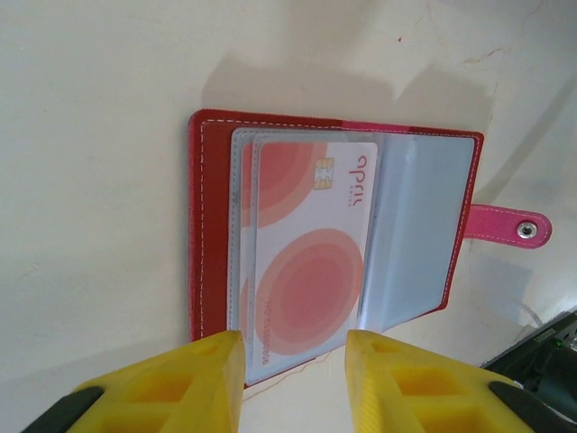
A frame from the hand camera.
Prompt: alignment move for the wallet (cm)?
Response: 1.3 centimetres to the right / 0.9 centimetres up

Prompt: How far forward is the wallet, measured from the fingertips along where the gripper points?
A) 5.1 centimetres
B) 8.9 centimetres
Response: A

